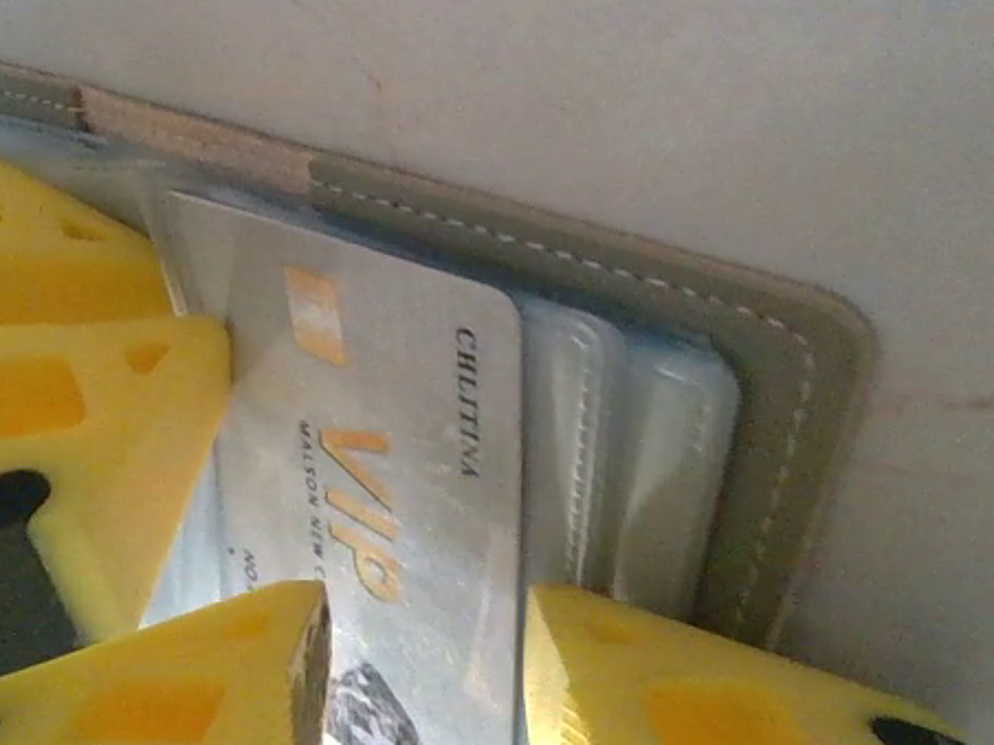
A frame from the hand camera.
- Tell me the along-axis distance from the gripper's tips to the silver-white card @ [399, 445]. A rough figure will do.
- 14 millimetres
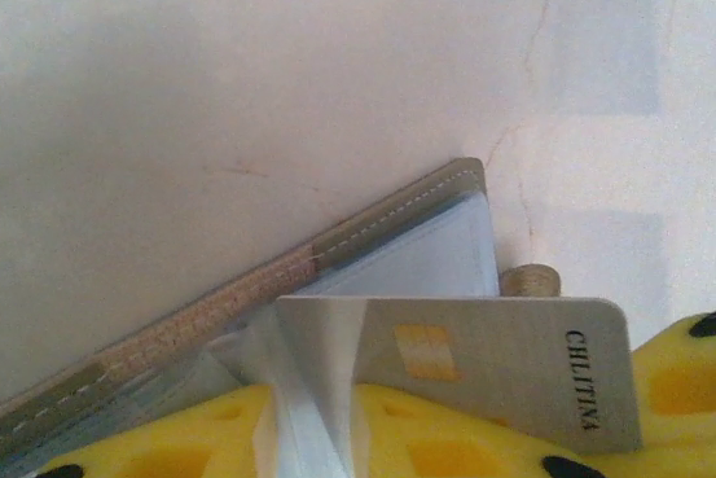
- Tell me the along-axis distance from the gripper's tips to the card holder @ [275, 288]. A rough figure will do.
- 10 millimetres
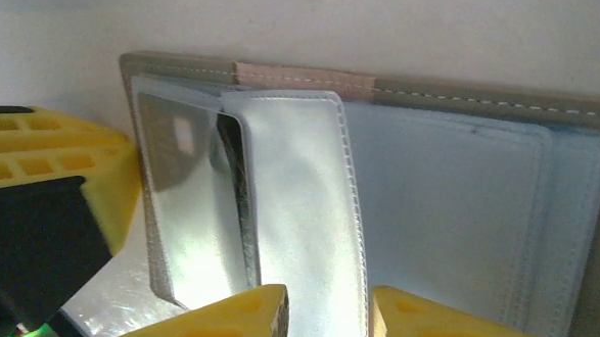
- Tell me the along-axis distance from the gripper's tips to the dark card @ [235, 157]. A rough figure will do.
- 42 millimetres
